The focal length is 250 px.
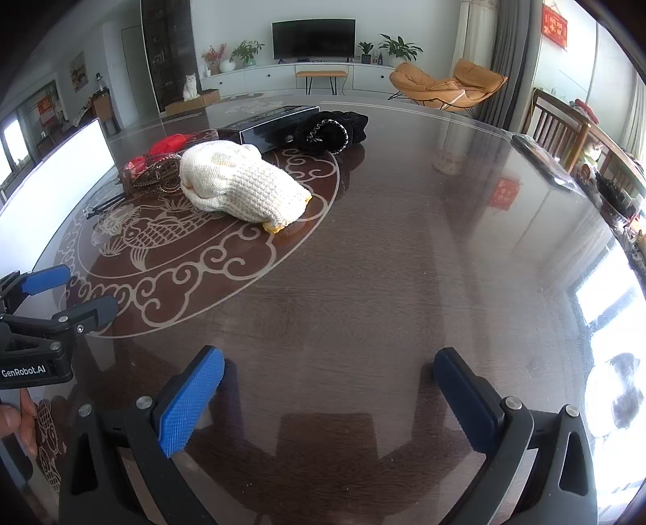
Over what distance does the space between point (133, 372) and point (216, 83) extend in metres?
3.215

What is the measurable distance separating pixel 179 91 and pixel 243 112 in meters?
3.190

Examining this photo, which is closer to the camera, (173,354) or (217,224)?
(173,354)

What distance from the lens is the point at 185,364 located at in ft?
0.354

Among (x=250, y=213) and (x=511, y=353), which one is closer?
(x=511, y=353)

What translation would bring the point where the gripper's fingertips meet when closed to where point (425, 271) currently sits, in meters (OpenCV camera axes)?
(0.059, -0.040, 0.014)

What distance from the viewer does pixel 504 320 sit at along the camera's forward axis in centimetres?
12.2

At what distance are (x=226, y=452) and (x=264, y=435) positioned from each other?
0.021 m

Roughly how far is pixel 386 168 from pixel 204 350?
211mm

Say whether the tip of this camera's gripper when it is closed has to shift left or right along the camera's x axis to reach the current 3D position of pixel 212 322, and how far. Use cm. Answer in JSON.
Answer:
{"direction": "left", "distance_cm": 6.2}

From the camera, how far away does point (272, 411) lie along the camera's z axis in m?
0.098

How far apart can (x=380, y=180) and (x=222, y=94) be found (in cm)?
309.7

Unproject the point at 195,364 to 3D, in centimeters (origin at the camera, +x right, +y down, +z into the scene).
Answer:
(-5.4, 3.5, 8.7)

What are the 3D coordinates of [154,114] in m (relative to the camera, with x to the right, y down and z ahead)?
(-2.643, -2.501, 2.488)

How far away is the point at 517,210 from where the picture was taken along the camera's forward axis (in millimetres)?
189

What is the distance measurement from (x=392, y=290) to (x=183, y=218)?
168mm

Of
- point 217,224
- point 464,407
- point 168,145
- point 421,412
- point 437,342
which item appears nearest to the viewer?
point 464,407

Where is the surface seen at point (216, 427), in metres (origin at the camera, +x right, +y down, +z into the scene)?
(-0.051, 0.069, 0.091)

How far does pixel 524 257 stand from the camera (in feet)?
0.499

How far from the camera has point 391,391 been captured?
103 mm

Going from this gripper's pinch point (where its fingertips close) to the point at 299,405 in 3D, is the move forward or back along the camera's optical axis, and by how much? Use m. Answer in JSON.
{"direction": "back", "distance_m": 0.030}

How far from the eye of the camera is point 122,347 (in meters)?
0.109

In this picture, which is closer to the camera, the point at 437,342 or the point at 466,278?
the point at 437,342

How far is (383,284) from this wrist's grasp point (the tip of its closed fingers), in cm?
4.5

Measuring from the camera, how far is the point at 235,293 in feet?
0.439

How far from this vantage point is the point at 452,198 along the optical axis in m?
0.191

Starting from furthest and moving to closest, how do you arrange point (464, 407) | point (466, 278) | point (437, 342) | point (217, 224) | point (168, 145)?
point (168, 145) → point (217, 224) → point (466, 278) → point (437, 342) → point (464, 407)
